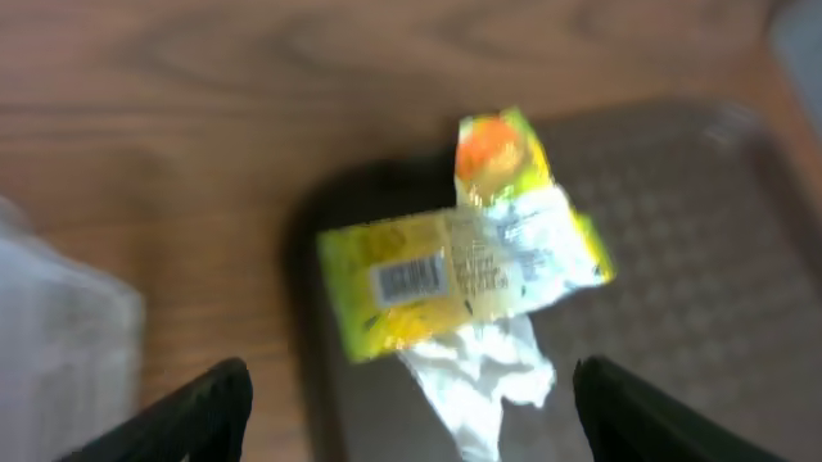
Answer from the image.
Operator: how far left-right is the black tray at (703, 318) relative to the hand
Answer in inches. Answer in JSON. Count right as positive.
Robot: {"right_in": 6.4}
Operator: From the tips of the fingers, how far forward along the approach axis is the black tray at (703, 318)? Answer in inches. Answer in JSON.
Robot: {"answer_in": 4.5}
